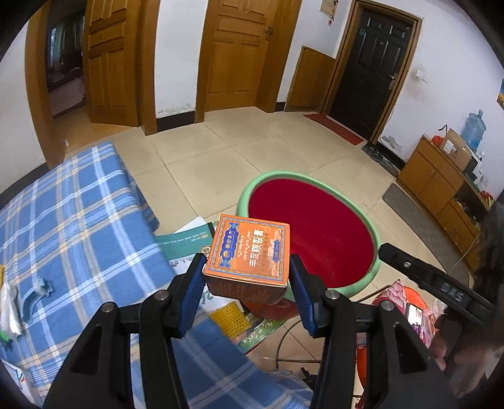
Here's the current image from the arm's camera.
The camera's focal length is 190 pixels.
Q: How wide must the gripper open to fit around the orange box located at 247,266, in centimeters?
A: 4.5 cm.
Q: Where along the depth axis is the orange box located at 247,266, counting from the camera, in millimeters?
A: 104 mm.
